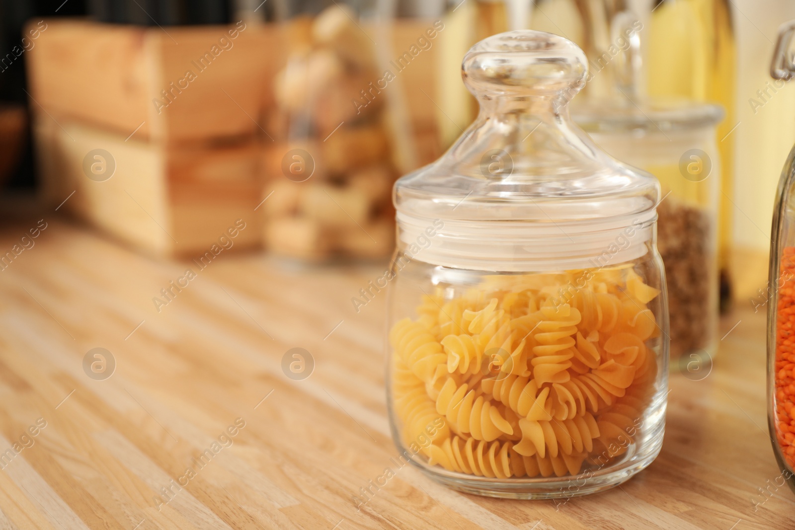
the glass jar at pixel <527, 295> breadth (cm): 10
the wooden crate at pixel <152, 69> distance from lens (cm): 87
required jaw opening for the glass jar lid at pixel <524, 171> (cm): 9
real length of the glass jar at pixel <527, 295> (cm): 17
